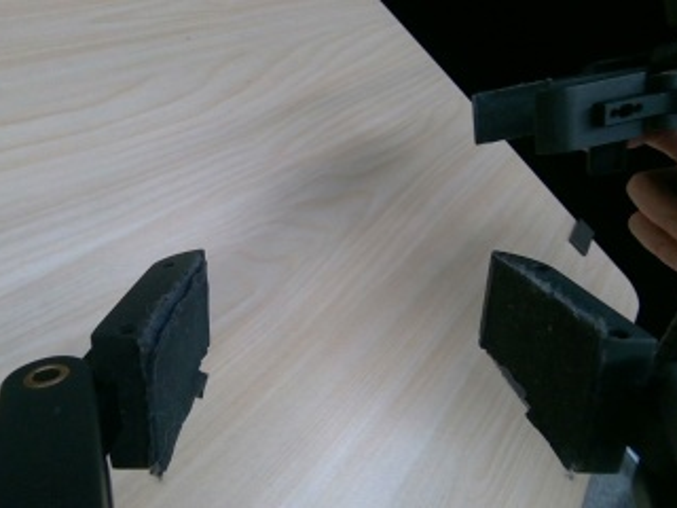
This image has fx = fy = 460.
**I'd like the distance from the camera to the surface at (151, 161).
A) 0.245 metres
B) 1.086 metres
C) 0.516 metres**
A

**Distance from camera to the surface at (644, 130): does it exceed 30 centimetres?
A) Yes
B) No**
B

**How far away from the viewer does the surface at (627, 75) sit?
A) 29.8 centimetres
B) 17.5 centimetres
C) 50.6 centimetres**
B

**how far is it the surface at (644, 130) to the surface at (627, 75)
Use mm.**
23 millimetres.

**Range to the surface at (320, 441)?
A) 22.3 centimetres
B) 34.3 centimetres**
A

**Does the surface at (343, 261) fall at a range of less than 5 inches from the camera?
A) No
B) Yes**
A

